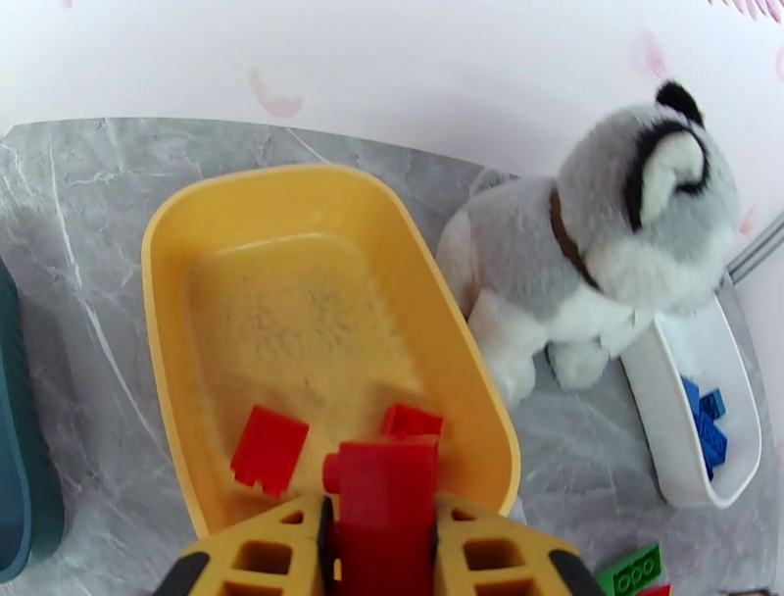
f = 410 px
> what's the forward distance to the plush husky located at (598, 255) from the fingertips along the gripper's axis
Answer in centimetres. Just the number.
10.9
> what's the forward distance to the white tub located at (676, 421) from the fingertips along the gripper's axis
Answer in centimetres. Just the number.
12.4
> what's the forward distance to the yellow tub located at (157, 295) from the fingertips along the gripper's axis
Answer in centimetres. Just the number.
11.7
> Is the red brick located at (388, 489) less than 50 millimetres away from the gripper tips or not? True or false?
true
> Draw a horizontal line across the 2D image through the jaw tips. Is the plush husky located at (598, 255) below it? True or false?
false
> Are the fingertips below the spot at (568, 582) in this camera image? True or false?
false
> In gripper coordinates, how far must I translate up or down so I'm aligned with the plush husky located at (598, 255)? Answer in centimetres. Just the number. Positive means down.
-2.5
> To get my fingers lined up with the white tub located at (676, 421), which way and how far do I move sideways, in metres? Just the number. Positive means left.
-0.237
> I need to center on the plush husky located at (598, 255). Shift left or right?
right
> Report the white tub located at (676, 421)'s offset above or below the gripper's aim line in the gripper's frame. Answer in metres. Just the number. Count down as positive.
0.114
